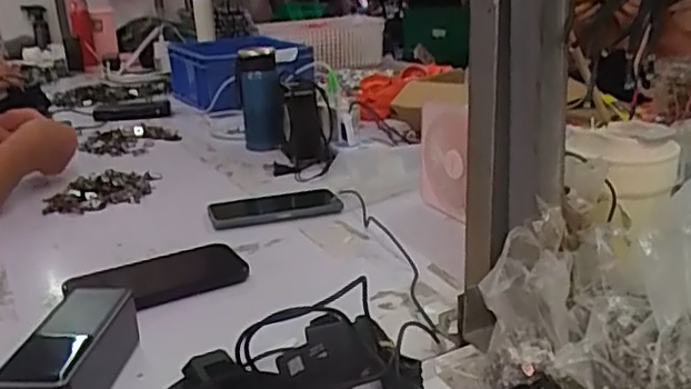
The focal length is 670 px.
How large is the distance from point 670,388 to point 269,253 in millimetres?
448

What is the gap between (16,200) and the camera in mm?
892

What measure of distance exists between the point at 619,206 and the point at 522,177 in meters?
0.083

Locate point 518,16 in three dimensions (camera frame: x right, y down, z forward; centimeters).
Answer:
(12.1, -12.5, 46.9)

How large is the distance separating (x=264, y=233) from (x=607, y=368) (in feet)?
1.507

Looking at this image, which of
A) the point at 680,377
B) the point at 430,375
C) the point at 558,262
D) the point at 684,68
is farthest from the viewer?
the point at 684,68

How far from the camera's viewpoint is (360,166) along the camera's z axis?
0.917 meters

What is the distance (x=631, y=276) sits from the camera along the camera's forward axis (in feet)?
1.658

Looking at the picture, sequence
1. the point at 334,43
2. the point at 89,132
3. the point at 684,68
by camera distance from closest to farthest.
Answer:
the point at 684,68 → the point at 89,132 → the point at 334,43

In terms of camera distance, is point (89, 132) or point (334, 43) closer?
point (89, 132)

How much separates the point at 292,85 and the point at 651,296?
0.788 meters

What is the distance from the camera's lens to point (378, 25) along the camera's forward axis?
6.988 ft

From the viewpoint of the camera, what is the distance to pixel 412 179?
927 mm

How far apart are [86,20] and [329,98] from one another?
198.1 cm

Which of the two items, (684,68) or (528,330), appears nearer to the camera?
(528,330)

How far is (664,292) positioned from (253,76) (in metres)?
0.855

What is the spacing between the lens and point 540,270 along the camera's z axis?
17.97 inches

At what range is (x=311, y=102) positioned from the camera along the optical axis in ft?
3.560

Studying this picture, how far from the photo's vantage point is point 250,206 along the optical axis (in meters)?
0.863

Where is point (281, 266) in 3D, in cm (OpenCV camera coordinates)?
(-6.9, 7.7, 71.8)

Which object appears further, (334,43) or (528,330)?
(334,43)

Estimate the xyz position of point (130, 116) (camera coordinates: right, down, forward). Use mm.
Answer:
(-495, -180, 1538)

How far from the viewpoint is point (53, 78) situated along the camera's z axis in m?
2.456
